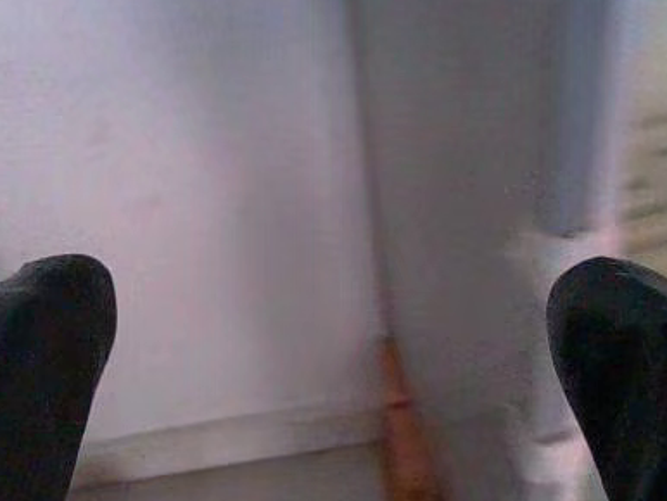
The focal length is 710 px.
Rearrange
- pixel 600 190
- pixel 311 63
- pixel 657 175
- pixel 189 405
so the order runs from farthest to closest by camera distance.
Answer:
pixel 189 405, pixel 311 63, pixel 657 175, pixel 600 190

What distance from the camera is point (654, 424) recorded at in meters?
0.078

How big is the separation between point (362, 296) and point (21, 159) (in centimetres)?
40.0

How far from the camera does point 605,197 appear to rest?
0.207 metres

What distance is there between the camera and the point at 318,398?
91.1 cm

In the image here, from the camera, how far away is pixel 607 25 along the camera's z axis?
6.92 inches

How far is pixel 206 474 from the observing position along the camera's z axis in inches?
37.83

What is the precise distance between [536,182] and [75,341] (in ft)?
0.605

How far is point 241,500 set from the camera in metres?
0.925

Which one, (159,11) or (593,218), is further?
(159,11)

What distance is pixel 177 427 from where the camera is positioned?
2.989 ft

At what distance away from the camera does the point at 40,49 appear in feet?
2.016

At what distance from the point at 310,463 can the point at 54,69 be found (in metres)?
0.600

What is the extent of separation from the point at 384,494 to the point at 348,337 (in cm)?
21.7

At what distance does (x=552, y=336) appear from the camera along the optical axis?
104mm

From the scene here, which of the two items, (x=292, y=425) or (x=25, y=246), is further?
(x=292, y=425)

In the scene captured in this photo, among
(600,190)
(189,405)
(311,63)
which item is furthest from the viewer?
(189,405)

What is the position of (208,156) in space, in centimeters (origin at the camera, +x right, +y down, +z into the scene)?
(-12.5, -9.4, 69.8)

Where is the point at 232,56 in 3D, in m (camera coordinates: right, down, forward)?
(-0.093, -0.178, 0.642)

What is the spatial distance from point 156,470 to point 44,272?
946mm

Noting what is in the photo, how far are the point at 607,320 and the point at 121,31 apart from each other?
606 mm

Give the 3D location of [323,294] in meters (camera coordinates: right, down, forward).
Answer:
(-0.012, 0.052, 0.821)

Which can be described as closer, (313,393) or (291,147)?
(291,147)
